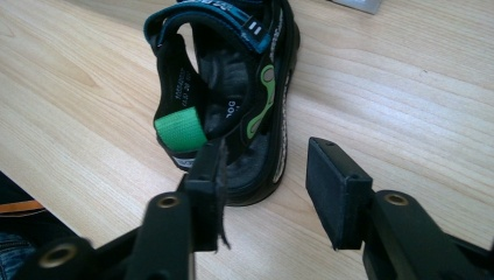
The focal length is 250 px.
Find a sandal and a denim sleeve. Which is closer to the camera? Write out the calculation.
Sandal: pixel (224, 102), depth ≈ 18.5 cm
Denim sleeve: pixel (15, 247), depth ≈ 28.9 cm
Comparison: 18.5 < 28.9
Answer: sandal
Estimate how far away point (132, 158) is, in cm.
22.3
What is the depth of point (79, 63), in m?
0.26
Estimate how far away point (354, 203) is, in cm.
7.2
